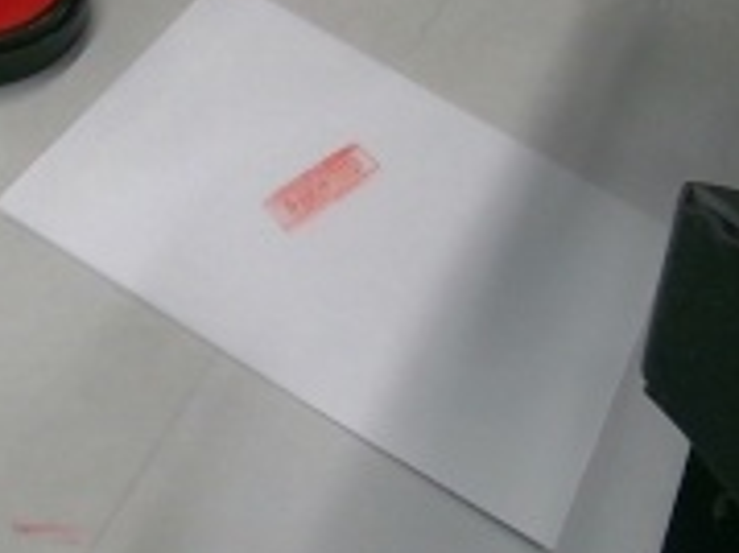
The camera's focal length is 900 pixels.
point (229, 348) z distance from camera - 20.3cm
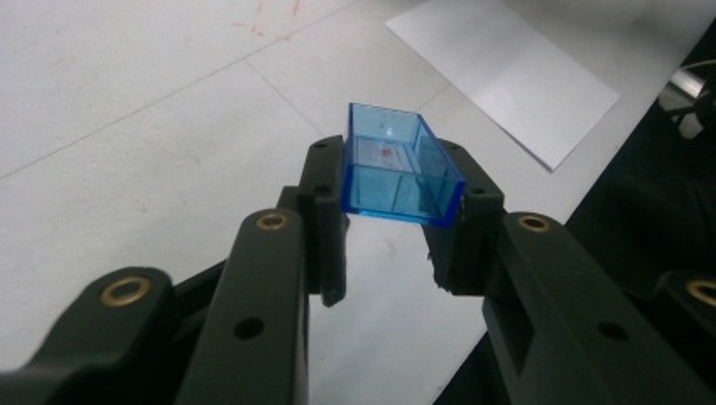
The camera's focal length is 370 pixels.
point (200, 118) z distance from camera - 19.4cm
